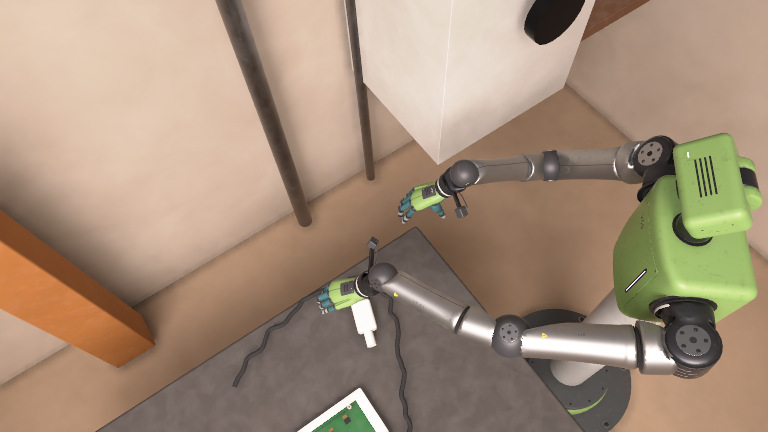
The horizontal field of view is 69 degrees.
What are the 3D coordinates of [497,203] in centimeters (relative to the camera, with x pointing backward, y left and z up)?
(-270.8, -55.4, 6.1)

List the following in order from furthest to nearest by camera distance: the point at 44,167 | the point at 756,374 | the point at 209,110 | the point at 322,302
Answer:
the point at 756,374 > the point at 209,110 > the point at 44,167 > the point at 322,302

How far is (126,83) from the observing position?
1643 mm

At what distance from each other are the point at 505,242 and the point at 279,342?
130.6cm

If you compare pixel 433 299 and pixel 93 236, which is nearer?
pixel 433 299

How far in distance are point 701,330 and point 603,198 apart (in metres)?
1.707

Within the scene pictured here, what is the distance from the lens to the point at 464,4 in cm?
137.6

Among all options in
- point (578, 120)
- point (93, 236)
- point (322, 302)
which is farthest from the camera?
point (578, 120)

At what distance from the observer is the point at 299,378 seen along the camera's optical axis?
1.634 metres

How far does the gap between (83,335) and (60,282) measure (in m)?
0.378

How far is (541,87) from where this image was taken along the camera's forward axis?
1.997m

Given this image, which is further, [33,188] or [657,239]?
[33,188]

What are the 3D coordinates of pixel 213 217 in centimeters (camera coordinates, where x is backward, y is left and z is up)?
(-238.4, 73.3, -0.6)

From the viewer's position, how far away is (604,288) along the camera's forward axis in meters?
2.483

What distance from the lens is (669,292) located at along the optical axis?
112.5 centimetres

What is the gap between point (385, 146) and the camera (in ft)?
9.153

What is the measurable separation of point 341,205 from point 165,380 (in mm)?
1107

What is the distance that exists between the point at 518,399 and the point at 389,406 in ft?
1.210

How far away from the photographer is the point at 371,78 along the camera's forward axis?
6.789 ft

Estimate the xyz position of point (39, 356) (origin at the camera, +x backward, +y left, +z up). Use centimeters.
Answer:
(-238.9, 148.3, -60.5)

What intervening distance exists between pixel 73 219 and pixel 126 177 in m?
0.234

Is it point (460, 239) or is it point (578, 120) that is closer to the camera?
point (460, 239)

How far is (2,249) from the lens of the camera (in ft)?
5.012
